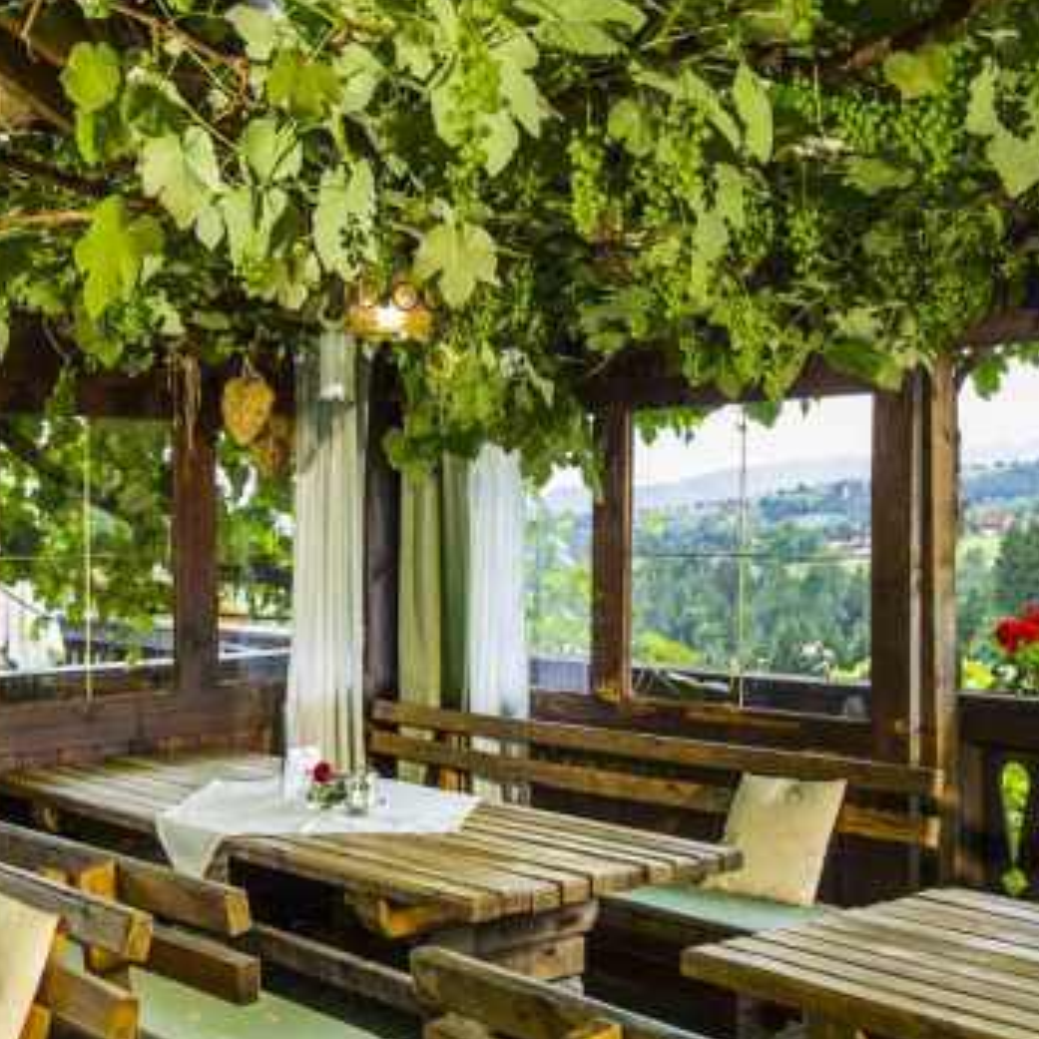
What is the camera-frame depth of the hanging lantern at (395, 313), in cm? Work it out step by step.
Edge pixels: (346, 315), (432, 316)
Physical span across the line of sight ≈ 22.5 cm
Span in pixels = sqrt((432 - 346)^2 + (316 - 315)^2) = 86 px
Focal length ≈ 1610 px
Distance = focal length * physical span / span in pixels = 1610 * 22.5 / 86 = 421.2 cm
